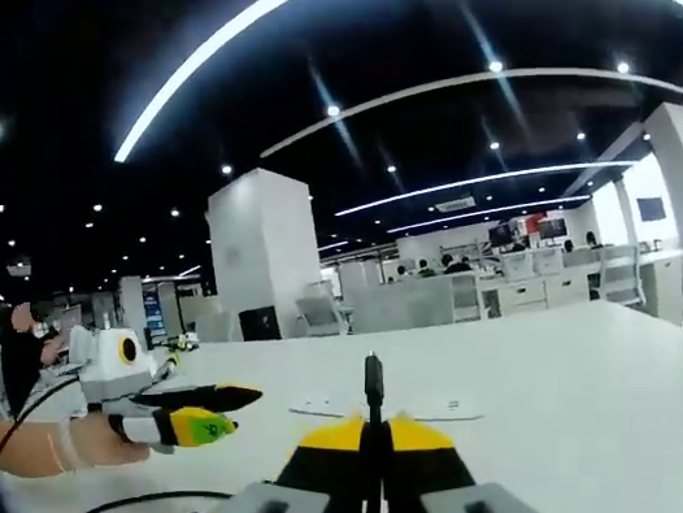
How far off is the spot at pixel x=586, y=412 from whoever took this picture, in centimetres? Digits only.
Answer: 16.9
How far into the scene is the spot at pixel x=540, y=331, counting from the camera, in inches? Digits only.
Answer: 19.8
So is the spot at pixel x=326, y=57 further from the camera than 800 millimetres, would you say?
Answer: yes
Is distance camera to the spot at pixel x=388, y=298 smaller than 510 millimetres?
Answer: no
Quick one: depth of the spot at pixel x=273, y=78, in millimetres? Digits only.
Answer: 2222
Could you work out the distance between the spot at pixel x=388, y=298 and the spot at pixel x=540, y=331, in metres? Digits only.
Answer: 0.641
